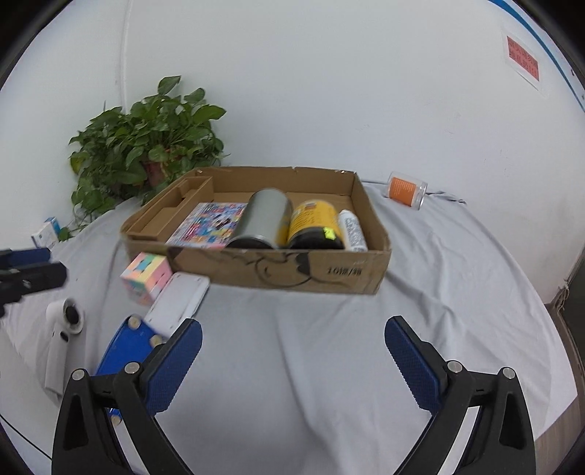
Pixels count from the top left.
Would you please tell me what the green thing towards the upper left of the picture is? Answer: It is a leafy plant.
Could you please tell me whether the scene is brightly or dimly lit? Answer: The scene is brightly lit.
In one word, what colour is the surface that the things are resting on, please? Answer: White
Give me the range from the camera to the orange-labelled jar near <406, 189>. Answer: The image puts the orange-labelled jar near <406, 189> at a depth of 59.0 cm.
